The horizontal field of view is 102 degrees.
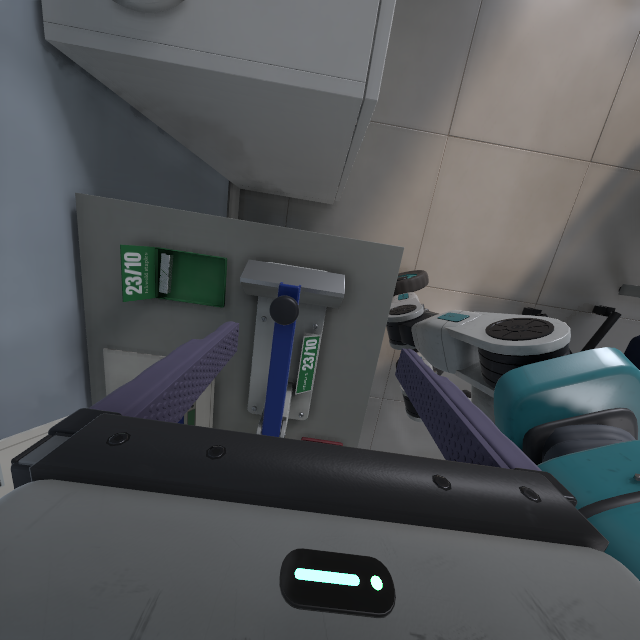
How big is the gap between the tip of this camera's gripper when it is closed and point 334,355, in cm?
24.7

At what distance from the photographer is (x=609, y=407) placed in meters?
0.383

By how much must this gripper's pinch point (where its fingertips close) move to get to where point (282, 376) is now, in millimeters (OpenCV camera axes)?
(-51, 54, 148)

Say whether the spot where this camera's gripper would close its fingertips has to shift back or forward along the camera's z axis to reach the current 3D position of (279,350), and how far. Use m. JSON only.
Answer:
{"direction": "forward", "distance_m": 0.138}

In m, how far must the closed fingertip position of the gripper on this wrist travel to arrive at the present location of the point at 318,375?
0.263

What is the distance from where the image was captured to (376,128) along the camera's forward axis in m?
1.035

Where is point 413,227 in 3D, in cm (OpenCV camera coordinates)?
(40.8, -40.4, 113.2)

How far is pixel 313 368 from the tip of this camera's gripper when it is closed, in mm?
241

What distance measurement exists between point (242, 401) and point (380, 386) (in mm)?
990

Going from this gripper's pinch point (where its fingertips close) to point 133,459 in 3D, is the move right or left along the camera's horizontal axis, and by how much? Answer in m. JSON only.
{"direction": "left", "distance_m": 0.042}

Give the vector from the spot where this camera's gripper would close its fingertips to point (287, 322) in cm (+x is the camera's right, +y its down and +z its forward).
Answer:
(-3.8, -2.1, 9.8)

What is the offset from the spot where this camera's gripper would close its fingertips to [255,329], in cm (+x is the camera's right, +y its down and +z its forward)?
(-10.5, -0.8, 21.8)

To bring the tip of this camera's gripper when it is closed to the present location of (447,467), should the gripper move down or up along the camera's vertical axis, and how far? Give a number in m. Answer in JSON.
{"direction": "down", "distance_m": 0.018}

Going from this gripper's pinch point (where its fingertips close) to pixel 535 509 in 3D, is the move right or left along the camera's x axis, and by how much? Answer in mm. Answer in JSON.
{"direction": "right", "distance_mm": 54}

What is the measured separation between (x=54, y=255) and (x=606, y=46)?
1.823m

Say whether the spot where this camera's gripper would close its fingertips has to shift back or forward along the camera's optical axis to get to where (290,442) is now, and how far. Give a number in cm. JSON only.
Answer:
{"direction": "back", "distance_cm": 13.4}

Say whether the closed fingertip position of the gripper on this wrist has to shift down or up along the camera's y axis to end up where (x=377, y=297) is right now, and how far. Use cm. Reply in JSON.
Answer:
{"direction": "up", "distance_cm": 6.0}

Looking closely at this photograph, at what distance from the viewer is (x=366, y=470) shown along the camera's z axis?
0.221 ft

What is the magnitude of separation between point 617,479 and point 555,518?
31.0 centimetres

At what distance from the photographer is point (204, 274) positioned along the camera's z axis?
0.412 m
